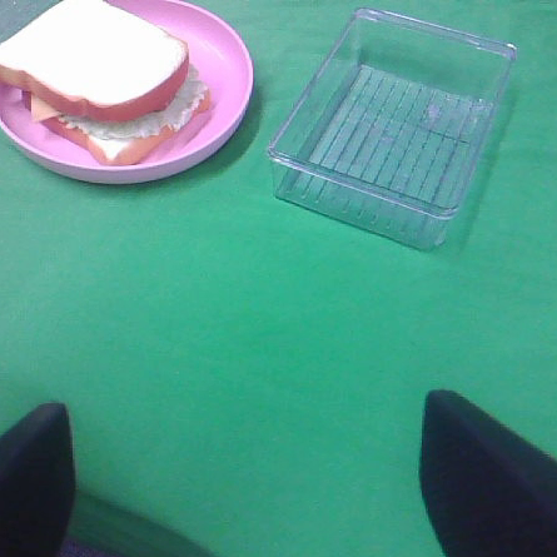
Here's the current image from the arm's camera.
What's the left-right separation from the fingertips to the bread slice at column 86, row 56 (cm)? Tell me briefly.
Around 10.5 cm to the left.

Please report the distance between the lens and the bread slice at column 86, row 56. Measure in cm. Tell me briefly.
47.0 cm, roughly.

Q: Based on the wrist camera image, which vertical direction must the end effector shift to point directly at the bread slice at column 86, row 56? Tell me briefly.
Up, as the camera sees it.

